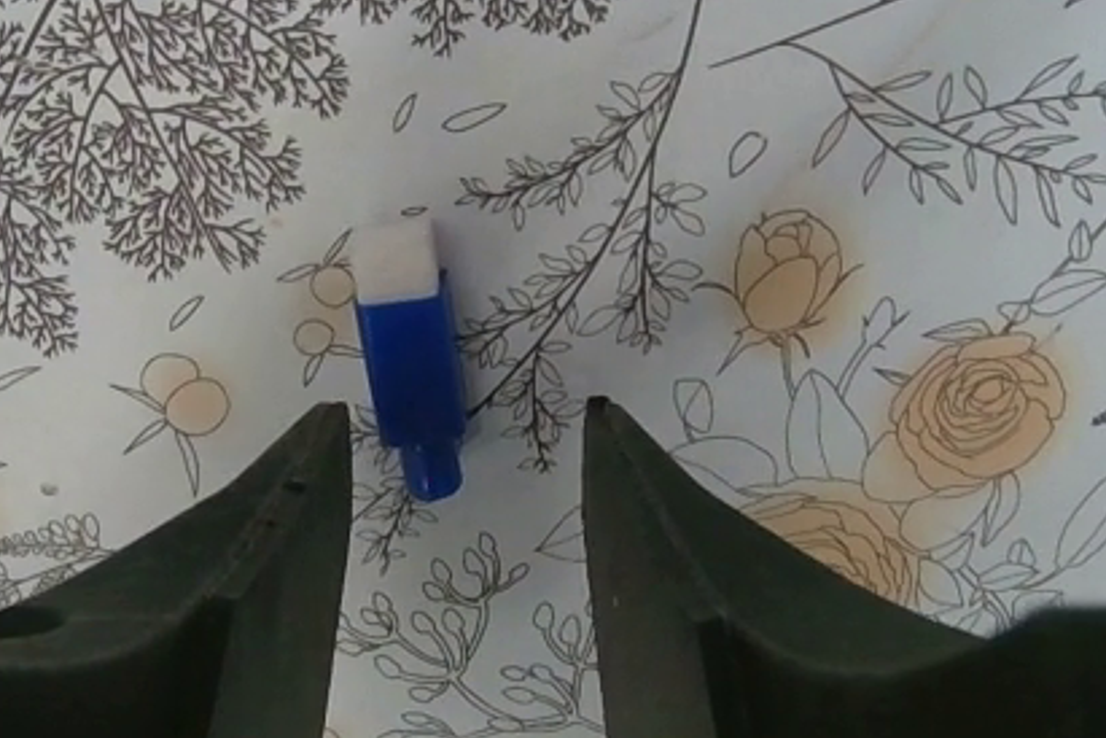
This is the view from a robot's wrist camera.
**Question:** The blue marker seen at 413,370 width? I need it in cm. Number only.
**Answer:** 1.3

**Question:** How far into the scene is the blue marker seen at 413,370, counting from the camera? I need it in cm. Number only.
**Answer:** 15.1

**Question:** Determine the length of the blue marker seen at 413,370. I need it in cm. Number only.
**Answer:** 4.2

